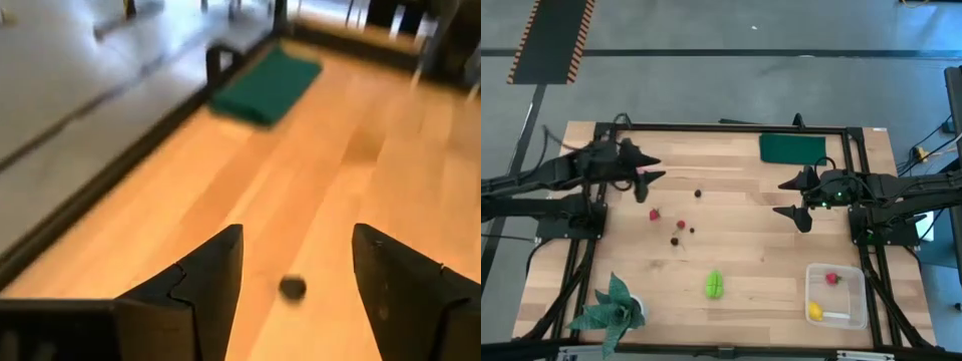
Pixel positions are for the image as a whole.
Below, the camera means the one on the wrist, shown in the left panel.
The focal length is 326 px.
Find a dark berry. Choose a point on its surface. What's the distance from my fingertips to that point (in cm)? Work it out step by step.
Where the fingertips would meet: at (300, 240), depth ≈ 11.0 cm
Dark berry: at (292, 287), depth ≈ 33.1 cm
Forward = object depth - fingertip depth = 33.1 - 11.0 = 22.1 cm
Right of the fingertips ≈ 1.2 cm
Down from the fingertips ≈ 8.6 cm
Distance = sqrt(forward^2 + right^2 + down^2) = sqrt(22.1^2 + 1.2^2 + 8.6^2) = 23.7 cm
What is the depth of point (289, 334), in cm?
30.2
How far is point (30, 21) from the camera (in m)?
2.23
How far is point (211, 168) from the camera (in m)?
0.44
